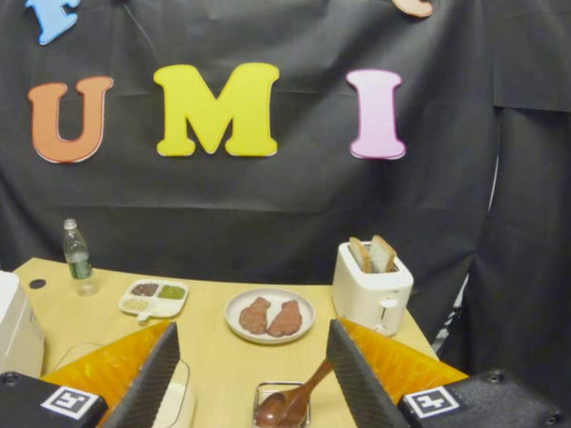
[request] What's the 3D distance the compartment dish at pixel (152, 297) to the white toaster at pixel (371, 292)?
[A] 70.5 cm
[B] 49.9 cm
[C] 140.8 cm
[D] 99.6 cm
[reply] B
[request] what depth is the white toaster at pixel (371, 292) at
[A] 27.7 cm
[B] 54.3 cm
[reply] B
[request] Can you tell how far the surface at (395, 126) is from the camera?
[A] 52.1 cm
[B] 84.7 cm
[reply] B
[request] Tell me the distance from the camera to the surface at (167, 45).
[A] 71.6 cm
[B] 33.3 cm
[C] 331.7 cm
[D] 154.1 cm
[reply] A
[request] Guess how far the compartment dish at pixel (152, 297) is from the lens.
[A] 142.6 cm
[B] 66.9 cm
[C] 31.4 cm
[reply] B
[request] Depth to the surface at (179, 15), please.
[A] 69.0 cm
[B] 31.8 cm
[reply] A
